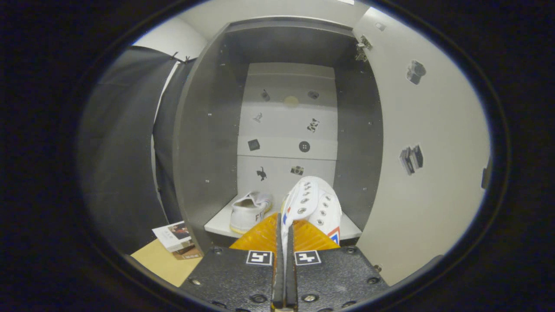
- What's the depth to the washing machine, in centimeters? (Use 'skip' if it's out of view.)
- skip
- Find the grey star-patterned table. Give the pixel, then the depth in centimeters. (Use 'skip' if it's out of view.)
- skip
- Give a pixel on the held shoe, and its distance along the optical axis in centimeters. (Use 'skip' if it's out of view.)
- (314, 203), 14.2 centimeters
